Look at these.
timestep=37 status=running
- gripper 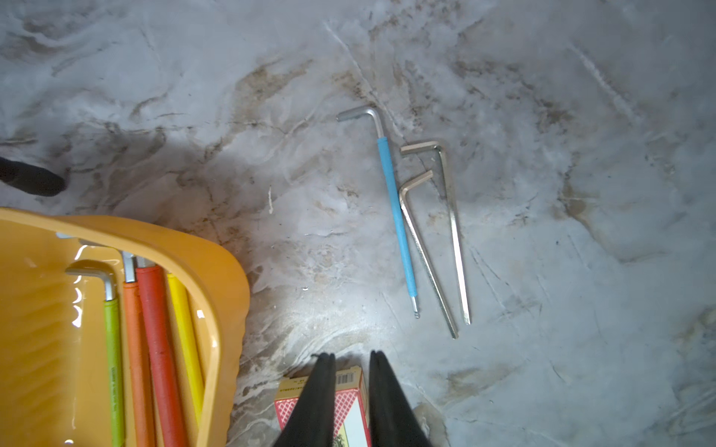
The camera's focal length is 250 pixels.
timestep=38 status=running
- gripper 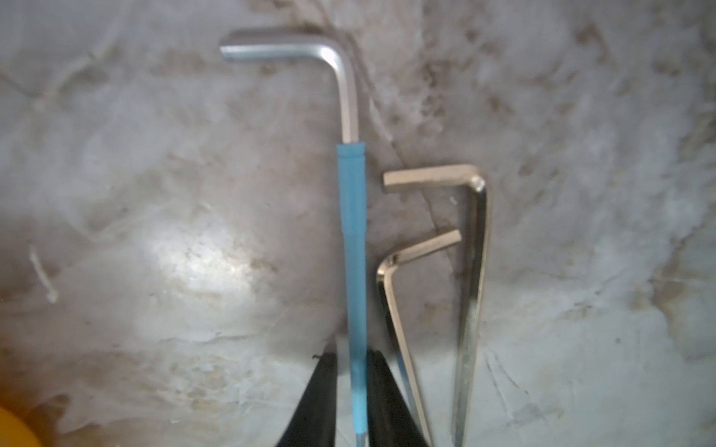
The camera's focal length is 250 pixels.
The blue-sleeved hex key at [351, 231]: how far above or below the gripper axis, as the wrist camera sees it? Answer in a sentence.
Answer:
The gripper's vertical error to the blue-sleeved hex key at [351, 231], expressed in its own frame, is 0.053 meters up.
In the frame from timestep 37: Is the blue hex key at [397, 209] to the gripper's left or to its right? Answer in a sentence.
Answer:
In the photo, the blue hex key at [397, 209] is found to the right of the gripper.
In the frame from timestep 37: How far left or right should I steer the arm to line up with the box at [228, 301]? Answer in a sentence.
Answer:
Laterally, the box at [228, 301] lies away from the gripper tips by 0.074 meters to the left.
